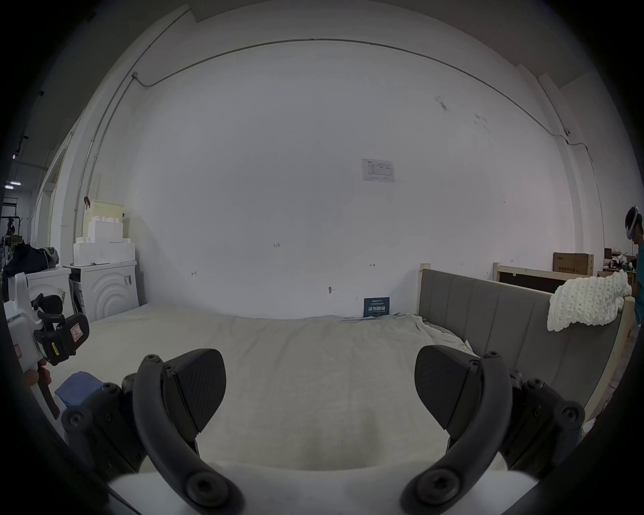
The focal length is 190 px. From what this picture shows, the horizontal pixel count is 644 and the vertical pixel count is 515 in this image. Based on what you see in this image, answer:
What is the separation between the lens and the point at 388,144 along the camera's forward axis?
3.845 feet

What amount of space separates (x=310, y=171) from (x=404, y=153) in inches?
27.79

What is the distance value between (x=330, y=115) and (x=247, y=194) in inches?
33.16

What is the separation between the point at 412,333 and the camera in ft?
2.698

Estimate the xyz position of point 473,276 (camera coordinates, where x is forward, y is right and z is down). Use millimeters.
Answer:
(1223, 1222, 150)

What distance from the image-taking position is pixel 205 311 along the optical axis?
1.167 m

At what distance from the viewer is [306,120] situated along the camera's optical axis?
3.770 feet

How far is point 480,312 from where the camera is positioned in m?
0.550

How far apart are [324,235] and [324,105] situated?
101.7 centimetres

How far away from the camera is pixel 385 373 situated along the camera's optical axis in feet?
1.816

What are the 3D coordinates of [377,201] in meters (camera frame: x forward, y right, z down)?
(1.191, 0.364, -0.374)

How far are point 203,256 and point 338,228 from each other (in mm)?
965

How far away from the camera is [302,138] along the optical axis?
3.796ft

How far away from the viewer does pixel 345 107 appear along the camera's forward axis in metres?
1.149
